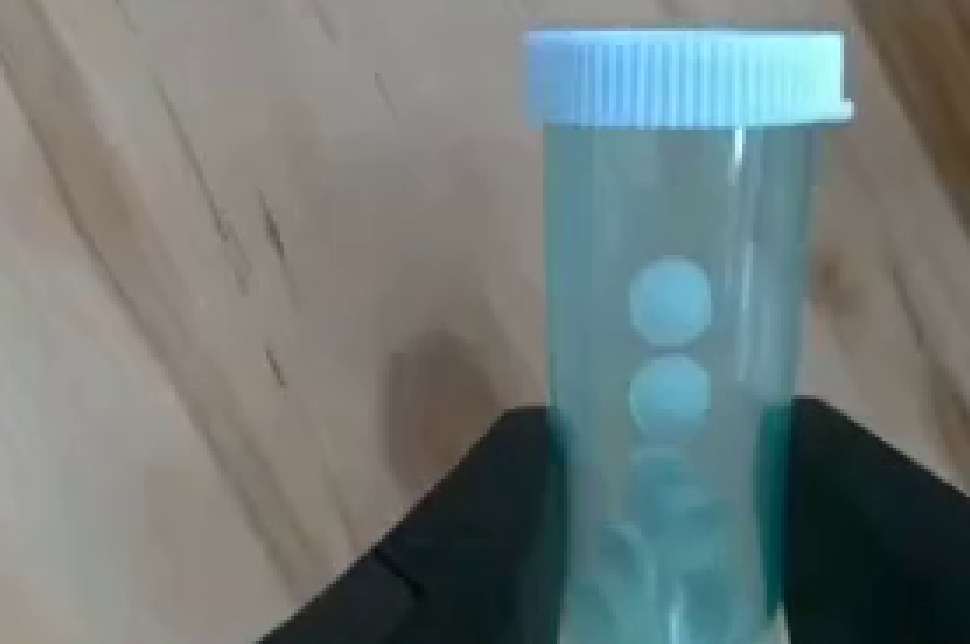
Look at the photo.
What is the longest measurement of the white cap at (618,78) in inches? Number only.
1.0
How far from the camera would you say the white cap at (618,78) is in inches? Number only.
3.5
